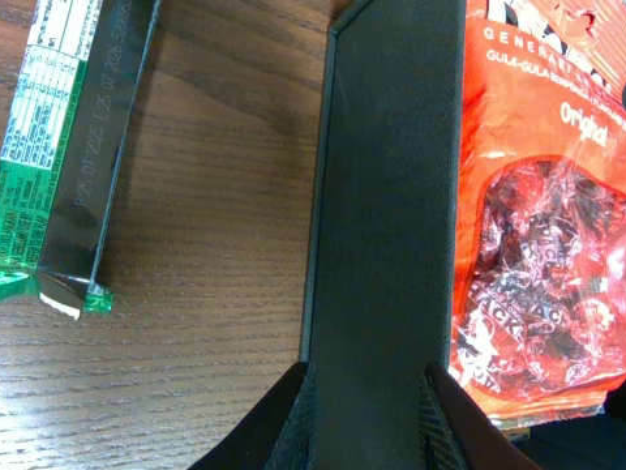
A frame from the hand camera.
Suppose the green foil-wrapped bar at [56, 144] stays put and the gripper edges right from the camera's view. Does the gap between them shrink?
No
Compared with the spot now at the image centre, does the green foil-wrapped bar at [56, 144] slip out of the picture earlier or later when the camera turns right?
Earlier
